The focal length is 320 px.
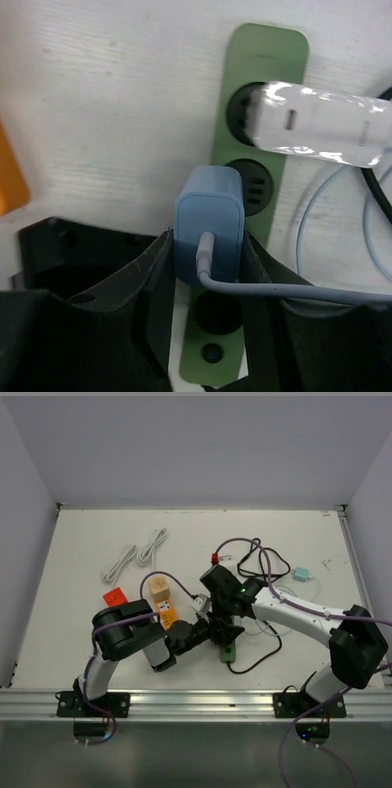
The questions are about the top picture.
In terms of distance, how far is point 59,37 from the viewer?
21.0 centimetres

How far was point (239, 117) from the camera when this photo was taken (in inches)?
7.36

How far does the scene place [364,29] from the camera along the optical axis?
0.650ft

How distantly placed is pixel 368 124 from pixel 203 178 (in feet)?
0.238

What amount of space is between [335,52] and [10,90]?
0.710ft

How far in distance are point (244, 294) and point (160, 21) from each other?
187mm

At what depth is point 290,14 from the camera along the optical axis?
0.652 ft

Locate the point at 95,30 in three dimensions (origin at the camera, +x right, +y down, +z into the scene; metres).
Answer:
(-0.064, -0.105, 0.208)

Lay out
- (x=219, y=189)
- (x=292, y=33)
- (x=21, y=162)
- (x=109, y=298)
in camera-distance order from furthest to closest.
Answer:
(x=21, y=162) → (x=292, y=33) → (x=219, y=189) → (x=109, y=298)

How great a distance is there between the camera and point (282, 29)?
17.6 cm

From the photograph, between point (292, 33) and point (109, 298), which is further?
point (292, 33)

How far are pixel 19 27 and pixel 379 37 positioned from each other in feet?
0.754

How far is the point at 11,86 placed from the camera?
21.9 cm

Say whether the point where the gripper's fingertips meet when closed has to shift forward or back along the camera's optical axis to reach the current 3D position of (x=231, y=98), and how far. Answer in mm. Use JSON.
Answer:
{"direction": "forward", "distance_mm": 36}

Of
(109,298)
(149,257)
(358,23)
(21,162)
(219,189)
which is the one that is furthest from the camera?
(21,162)

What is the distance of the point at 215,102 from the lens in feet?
0.705

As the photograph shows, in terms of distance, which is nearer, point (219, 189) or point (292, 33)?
point (219, 189)

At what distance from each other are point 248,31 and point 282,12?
41mm

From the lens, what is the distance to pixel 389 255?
0.771 ft

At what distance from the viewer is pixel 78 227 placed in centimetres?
13.9

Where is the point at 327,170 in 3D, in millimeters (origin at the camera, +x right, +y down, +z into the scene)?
(92, -18, 222)

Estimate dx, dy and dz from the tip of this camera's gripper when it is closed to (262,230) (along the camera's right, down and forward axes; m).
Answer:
(0.037, 0.002, 0.056)

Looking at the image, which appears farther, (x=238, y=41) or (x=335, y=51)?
(x=335, y=51)

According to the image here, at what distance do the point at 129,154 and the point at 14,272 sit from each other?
0.440 ft

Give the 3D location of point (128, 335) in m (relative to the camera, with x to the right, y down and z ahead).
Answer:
(-0.007, 0.014, 0.032)

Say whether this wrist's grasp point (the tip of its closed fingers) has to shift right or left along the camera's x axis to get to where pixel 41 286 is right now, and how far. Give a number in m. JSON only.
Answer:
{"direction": "left", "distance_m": 0.067}

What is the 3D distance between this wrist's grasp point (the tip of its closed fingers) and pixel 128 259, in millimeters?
38
